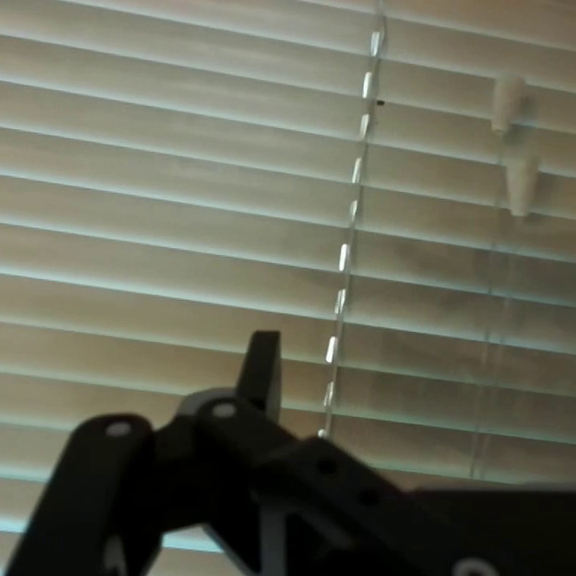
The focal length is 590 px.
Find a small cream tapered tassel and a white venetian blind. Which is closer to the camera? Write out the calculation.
Small cream tapered tassel: pixel (510, 85), depth ≈ 25.9 cm
White venetian blind: pixel (113, 189), depth ≈ 23.4 cm
Comparison: 23.4 < 25.9
Closer: white venetian blind
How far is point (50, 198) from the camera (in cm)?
23.2
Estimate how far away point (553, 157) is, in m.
0.259
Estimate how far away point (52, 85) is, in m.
0.236
